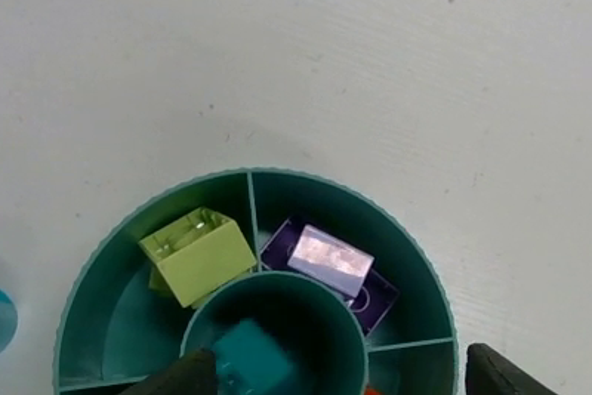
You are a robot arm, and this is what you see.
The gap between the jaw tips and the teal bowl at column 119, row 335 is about 15.8 centimetres.
